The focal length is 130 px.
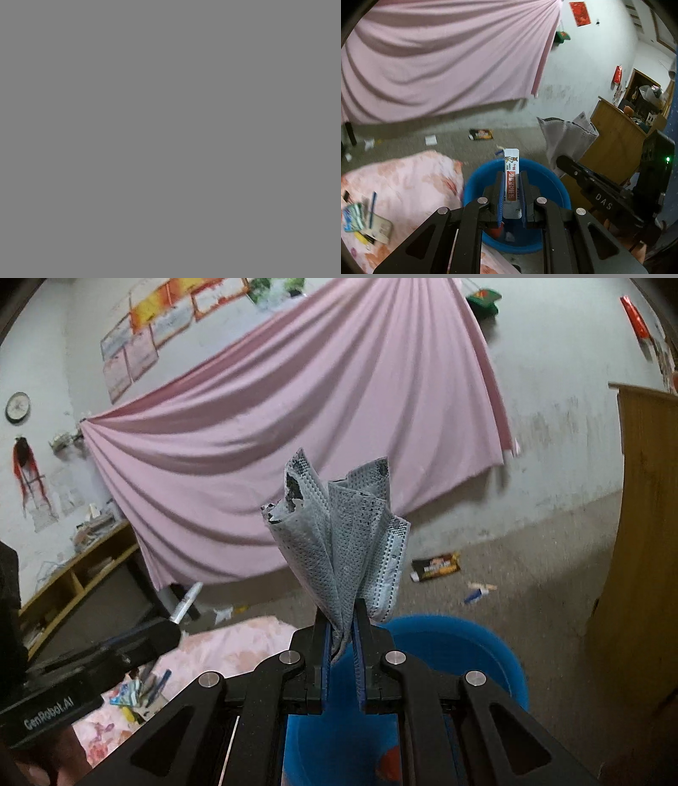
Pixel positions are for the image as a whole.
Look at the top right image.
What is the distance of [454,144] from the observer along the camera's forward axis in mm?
986

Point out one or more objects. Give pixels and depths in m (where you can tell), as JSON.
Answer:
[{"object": "mask", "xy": [569, 135]}, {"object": "blue plastic basin", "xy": [476, 188], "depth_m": 0.305}, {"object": "pink fluffy mat", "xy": [403, 181], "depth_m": 0.188}, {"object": "pink sheet", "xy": [435, 62], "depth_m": 0.647}, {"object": "dark snack wrapper", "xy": [481, 133], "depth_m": 1.183}, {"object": "wooden cabinet", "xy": [617, 143], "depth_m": 0.470}]

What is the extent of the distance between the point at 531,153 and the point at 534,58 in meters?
0.83

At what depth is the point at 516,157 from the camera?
0.13 meters

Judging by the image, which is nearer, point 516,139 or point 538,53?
point 538,53

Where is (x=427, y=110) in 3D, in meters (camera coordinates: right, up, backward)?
(-0.576, 0.190, -0.771)

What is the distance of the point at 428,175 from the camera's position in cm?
22.4

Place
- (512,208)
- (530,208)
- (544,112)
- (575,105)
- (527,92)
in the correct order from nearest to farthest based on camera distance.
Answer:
(530,208) < (512,208) < (527,92) < (544,112) < (575,105)

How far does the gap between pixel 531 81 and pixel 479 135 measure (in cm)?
65.7

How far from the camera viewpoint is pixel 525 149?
3.876 ft

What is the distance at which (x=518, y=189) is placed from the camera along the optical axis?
109 millimetres

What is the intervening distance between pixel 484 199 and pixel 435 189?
19.2 centimetres

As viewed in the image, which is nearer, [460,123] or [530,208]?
[530,208]

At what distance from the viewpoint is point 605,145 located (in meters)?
0.54

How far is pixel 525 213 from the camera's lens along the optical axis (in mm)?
70

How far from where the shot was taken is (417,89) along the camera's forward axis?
0.67 m

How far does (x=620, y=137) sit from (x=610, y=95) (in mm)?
2260

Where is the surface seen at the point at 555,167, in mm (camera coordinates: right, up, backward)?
(67, -44, -178)
